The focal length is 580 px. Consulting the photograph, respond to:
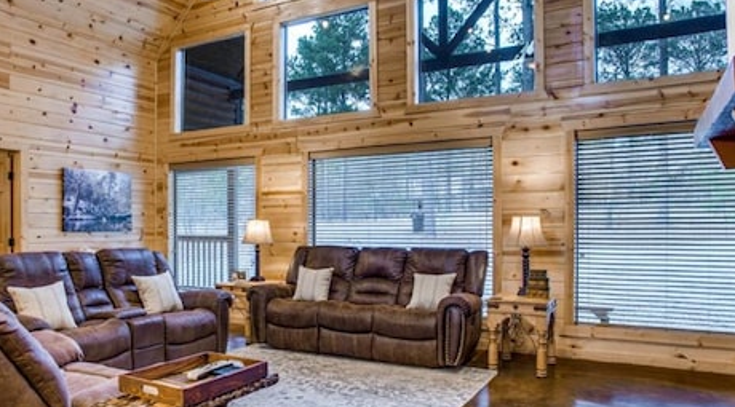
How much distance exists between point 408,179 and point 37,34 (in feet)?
14.0

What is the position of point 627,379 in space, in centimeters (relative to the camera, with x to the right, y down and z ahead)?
(198, 135, 459)

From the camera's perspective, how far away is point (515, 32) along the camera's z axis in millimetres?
5682

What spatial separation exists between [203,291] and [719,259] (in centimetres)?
430

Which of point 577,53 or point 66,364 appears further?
point 577,53

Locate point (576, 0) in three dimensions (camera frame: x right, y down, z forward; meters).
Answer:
(1.83, -1.79, 5.41)

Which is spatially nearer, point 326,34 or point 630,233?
point 630,233

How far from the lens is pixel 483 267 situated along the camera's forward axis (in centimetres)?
522

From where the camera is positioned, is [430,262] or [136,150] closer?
[430,262]

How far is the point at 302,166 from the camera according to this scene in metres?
6.52

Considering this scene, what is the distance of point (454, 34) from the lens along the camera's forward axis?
234 inches

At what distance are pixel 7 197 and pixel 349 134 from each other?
372 centimetres

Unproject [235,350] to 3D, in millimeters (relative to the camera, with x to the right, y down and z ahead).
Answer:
(-1262, 1405, 5398)

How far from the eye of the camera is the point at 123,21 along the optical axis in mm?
6796

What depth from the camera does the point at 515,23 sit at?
5.70 meters

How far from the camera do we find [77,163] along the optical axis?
6465 mm

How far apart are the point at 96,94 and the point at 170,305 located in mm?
3219

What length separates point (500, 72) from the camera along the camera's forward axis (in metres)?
5.73

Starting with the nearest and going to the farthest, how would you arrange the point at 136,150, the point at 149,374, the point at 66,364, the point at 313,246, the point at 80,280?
the point at 149,374 → the point at 66,364 → the point at 80,280 → the point at 313,246 → the point at 136,150

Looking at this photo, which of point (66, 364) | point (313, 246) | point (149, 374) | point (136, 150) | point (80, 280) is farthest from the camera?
point (136, 150)

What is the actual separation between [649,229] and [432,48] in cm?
264

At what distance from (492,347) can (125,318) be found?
3.00 meters

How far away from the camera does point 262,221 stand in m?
6.25
